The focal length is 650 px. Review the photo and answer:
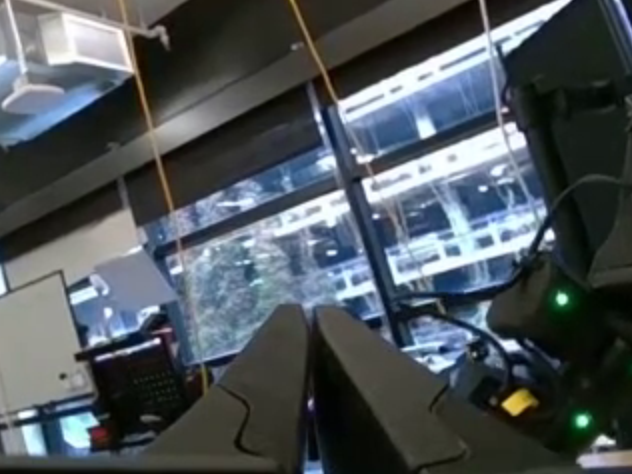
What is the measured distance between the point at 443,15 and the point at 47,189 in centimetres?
282.9

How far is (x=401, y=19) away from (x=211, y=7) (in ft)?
3.904

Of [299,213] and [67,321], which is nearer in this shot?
[299,213]

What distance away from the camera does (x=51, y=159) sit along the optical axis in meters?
4.345

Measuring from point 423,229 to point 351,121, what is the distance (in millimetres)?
731

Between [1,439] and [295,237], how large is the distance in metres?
2.664

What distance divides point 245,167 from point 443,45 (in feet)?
4.315

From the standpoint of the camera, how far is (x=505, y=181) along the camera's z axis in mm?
3498

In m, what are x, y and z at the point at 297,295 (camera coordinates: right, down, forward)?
(-0.126, 0.339, 3.841)

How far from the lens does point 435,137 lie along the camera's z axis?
3.596 m

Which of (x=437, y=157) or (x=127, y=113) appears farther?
(x=127, y=113)

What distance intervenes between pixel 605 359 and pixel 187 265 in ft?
12.105

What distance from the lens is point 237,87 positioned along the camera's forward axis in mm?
3850

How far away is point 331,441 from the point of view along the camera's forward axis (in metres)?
0.089

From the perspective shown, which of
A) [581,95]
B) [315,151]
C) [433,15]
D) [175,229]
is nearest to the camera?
[581,95]

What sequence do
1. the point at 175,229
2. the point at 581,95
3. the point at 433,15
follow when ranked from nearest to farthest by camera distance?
the point at 581,95, the point at 433,15, the point at 175,229

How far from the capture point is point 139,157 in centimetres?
410.9

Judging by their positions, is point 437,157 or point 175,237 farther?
point 175,237

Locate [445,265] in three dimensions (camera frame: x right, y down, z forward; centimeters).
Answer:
(67.4, 14.8, 360.2)

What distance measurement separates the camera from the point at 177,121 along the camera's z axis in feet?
13.124

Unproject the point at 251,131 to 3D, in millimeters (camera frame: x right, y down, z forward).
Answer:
(-405, -643, 3901)

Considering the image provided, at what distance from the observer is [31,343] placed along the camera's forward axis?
429.0 centimetres

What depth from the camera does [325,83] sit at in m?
3.739
